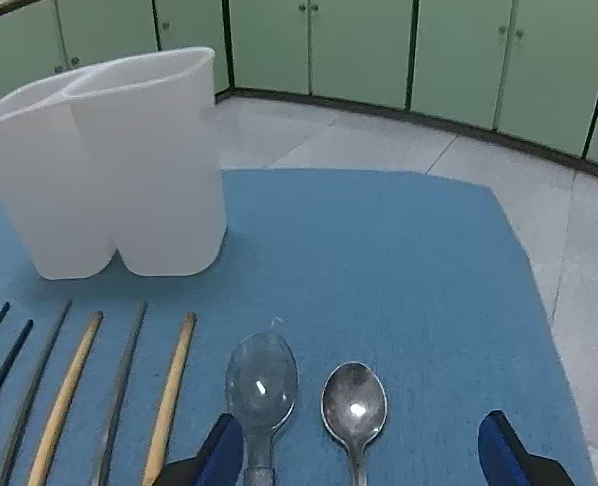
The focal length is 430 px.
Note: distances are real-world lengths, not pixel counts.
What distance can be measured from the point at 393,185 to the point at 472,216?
0.220 feet

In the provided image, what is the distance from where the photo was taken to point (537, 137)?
4.734 ft

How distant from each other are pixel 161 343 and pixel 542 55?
1.567 metres

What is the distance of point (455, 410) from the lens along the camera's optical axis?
172mm

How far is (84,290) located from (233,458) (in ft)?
0.661

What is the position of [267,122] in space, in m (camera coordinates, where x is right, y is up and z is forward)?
(-0.144, 0.518, 1.817)

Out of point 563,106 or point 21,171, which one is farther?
point 563,106

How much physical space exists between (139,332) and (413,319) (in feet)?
0.492

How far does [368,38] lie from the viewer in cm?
162.0

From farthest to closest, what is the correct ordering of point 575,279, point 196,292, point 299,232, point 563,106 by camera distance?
point 563,106
point 575,279
point 299,232
point 196,292

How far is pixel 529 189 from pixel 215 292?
1345 millimetres

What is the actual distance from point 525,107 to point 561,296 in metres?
0.842

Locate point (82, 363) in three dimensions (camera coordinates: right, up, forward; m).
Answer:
(-0.119, -0.060, 0.208)

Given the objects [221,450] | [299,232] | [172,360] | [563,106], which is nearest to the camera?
[221,450]

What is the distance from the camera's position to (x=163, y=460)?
162 millimetres

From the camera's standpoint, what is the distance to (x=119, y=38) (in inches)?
57.47

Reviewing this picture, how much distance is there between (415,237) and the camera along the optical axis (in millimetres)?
276

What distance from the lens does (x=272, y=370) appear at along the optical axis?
18.4 cm

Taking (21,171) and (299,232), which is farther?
(299,232)

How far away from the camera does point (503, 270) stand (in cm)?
24.6

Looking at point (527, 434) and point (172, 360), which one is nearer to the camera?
point (527, 434)

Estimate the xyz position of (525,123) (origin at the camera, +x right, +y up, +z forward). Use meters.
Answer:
(0.834, 0.482, 1.439)

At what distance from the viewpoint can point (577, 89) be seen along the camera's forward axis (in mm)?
1245
